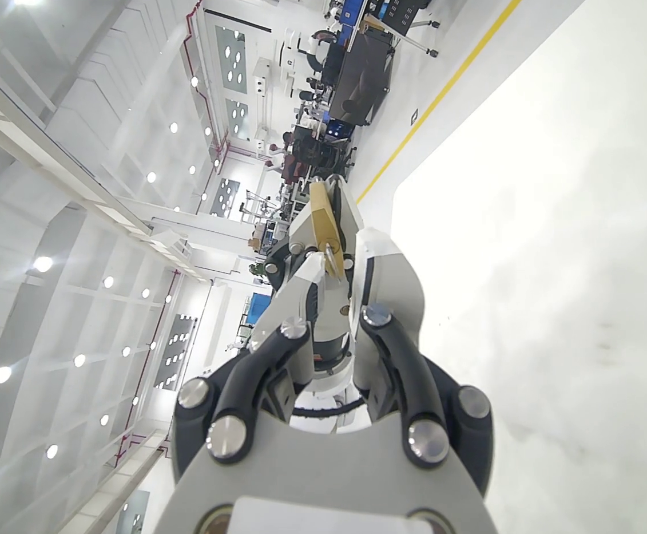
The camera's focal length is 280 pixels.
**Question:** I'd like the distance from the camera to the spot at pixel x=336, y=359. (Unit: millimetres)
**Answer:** 242 mm

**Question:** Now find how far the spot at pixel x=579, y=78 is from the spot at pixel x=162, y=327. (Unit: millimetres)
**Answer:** 7018 mm

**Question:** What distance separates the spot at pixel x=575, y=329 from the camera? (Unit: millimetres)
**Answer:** 244 mm

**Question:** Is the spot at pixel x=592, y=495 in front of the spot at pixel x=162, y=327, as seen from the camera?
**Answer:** yes

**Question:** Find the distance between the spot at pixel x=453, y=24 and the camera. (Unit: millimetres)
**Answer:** 1981 mm

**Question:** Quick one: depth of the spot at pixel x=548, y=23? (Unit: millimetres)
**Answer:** 1095 mm

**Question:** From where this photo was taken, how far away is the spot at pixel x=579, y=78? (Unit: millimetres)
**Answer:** 269 mm

